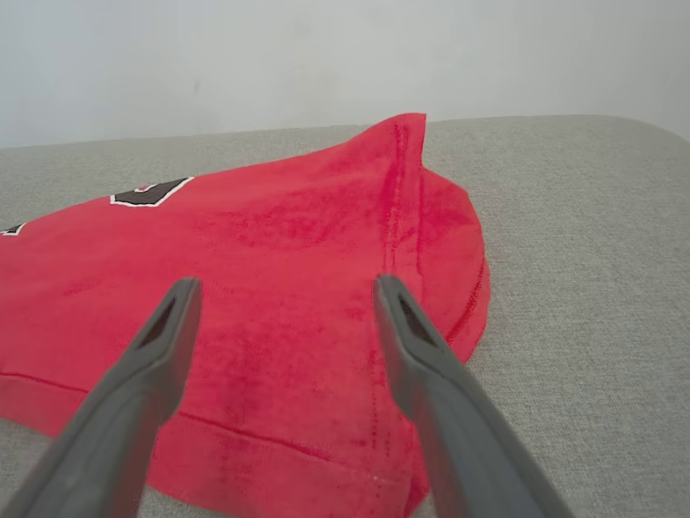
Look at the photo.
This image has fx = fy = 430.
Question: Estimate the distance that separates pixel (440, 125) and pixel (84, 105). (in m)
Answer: 0.478

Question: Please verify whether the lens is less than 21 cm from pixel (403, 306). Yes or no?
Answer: Yes.

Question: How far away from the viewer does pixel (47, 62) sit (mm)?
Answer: 530

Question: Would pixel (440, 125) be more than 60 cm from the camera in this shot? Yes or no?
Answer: No.

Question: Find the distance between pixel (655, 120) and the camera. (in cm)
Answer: 63.2

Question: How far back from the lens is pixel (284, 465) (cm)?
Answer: 14.3

